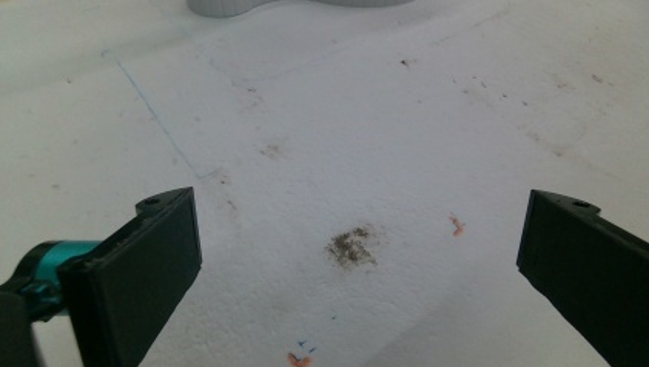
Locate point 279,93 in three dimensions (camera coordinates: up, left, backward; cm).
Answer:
(6.0, 3.0, -22.3)

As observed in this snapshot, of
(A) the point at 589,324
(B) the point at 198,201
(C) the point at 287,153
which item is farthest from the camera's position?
(C) the point at 287,153

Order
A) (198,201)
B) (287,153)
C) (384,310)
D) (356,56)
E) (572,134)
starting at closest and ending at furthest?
(384,310)
(198,201)
(287,153)
(572,134)
(356,56)

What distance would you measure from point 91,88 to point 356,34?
7.67 inches

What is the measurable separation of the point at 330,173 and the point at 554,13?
0.951 feet

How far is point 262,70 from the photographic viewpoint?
0.775ft

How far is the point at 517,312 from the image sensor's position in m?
0.145

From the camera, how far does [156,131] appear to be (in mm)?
197

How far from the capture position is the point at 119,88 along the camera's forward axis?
218 millimetres

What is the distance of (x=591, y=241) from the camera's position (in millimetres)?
74

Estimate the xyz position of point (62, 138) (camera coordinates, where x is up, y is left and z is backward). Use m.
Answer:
(0.026, 0.150, -0.191)

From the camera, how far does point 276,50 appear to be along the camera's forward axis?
0.828ft

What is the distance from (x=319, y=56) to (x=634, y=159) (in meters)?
0.214

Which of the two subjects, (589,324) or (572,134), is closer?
(589,324)

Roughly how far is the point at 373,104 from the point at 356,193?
0.241 feet

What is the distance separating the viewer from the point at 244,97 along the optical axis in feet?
0.717

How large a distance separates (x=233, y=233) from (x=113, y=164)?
0.269 feet

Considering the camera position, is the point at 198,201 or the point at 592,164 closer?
the point at 198,201

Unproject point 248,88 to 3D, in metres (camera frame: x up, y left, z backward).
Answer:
(0.064, 0.051, -0.224)

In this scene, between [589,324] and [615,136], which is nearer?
[589,324]

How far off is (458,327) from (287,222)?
0.089m

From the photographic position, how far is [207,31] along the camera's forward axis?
263mm

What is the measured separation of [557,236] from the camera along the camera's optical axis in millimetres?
83
